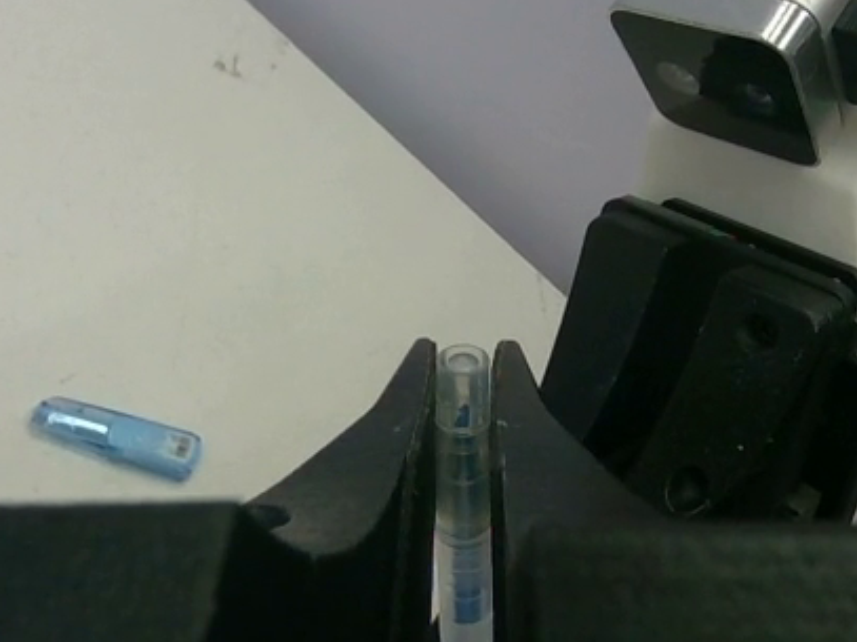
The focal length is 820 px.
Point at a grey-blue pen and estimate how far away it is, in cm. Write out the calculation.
Position in the image: (154, 447)
Edges: (36, 409), (197, 460)
Size in the image = sqrt((197 - 36)^2 + (460 - 409)^2) = 169 px
Physical size ≈ 8.4 cm
Depth = focal length * physical size / size in the image = 820 * 8.4 / 169 = 40.8 cm
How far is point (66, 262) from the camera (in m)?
0.492
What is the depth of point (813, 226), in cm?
16.9
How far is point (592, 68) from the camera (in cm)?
71.5
